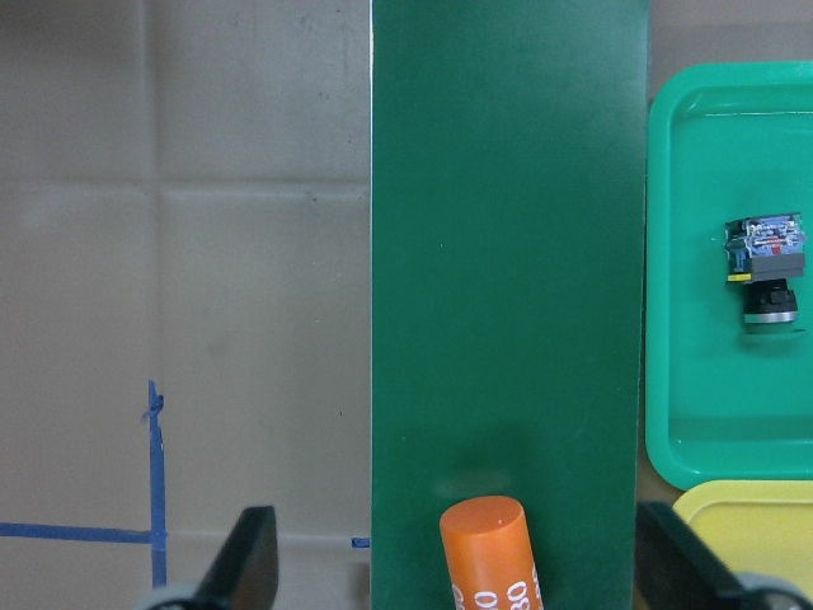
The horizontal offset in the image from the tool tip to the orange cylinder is 2.4 centimeters right.
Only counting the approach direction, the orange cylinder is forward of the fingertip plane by 12.4 centimeters.
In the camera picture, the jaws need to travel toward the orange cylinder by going down.
